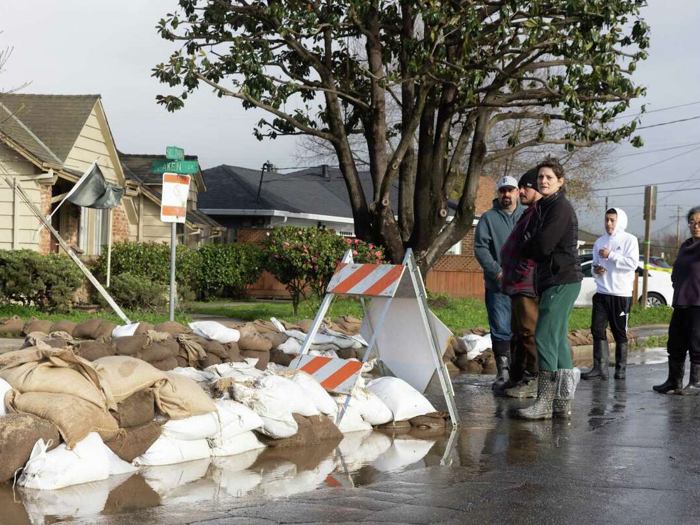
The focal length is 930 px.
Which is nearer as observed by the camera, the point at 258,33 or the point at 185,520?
the point at 185,520

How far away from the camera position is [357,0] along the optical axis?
56.1 ft

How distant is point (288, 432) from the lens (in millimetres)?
6392

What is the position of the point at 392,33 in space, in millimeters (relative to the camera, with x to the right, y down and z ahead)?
(888, -4777, 19413)

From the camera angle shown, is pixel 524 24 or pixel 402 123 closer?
pixel 524 24

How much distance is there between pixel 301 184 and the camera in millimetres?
42549

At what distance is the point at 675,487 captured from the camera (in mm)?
5262

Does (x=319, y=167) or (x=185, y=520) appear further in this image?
(x=319, y=167)

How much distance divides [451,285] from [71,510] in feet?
98.0

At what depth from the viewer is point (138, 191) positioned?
2418 cm

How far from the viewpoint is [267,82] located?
17.9 m

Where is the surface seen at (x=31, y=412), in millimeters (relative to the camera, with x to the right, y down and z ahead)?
(-1880, 884, 5480)

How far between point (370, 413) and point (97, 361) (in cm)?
216

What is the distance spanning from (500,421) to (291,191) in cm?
3280

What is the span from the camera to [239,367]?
26.4ft

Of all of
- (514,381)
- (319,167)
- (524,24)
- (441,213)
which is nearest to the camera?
(514,381)

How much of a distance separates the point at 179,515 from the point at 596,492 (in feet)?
7.42

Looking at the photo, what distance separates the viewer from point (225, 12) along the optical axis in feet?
60.6

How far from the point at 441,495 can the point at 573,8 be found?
14.0 m

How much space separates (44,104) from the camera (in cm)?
2217

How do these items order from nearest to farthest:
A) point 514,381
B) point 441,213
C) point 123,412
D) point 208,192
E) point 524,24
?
point 123,412 < point 514,381 < point 524,24 < point 441,213 < point 208,192

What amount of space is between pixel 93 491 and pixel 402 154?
15.2 meters

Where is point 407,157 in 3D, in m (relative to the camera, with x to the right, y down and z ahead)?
(1.34, -2.44, 21.56)
